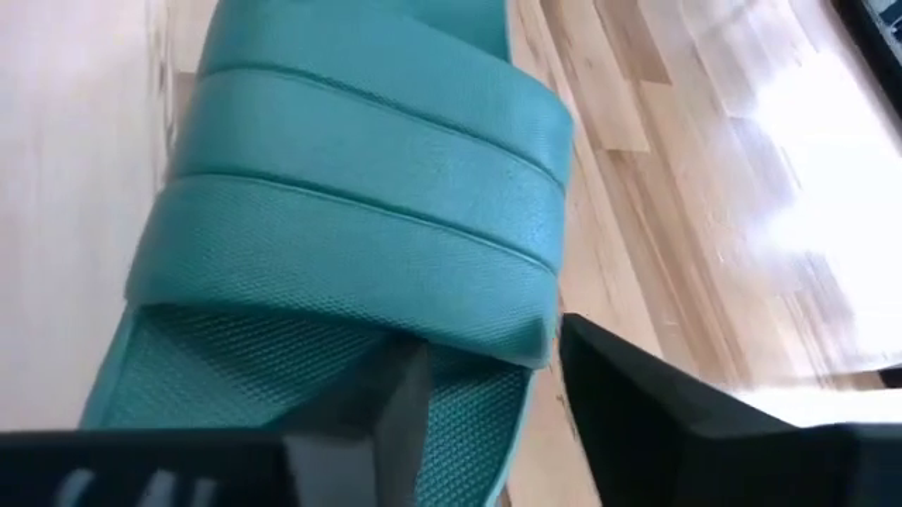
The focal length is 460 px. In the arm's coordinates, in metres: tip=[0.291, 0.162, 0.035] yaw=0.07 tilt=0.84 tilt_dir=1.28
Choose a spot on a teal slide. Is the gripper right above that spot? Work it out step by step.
Teal slide: pixel (355, 220)
Going straight down, the gripper lands at: (504, 331)
Gap right in the picture ≈ -0.039 m
Gap up in the picture ≈ 0.016 m
Picture right, in the arm's axes = (cos(yaw), sin(yaw)) = (cos(0.07), sin(0.07)) = (0.998, 0.070)
Picture up, in the arm's axes = (-sin(yaw), cos(yaw)) = (-0.070, 0.998)
Move = gap right × picture right + gap up × picture up = -0.039 × (0.998, 0.070) + 0.016 × (-0.070, 0.998) = (-0.040, 0.013) m
New position = tip + move = (0.291, 0.162) + (-0.040, 0.013) = (0.251, 0.175) m
Distance to move = √((-0.040)² + 0.013²) = 0.042 m
Lined up (within 0.02 m)? 0.042 ≥ 0.02, so no
